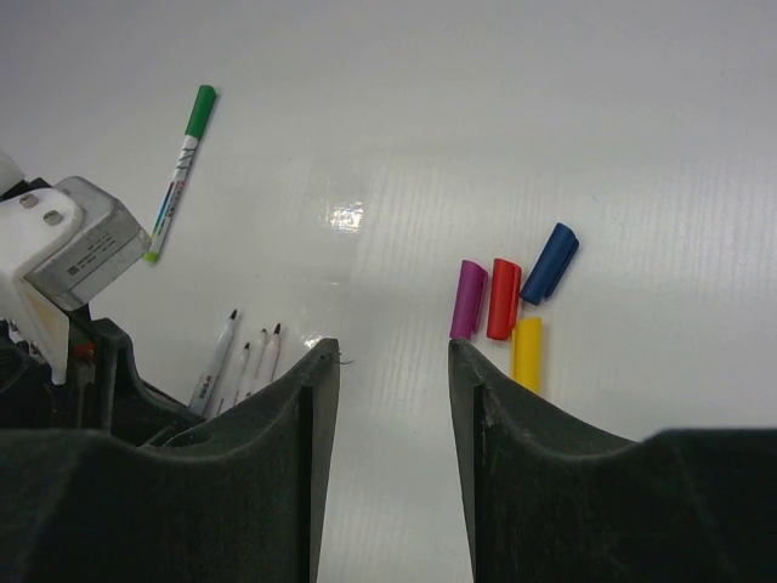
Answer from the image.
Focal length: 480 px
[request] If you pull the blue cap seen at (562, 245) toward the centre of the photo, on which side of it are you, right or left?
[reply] left
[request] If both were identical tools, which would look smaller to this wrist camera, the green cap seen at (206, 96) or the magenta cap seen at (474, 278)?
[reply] the green cap
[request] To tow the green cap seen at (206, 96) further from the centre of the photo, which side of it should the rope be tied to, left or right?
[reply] left
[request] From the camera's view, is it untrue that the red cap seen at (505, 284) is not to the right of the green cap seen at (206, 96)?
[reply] yes
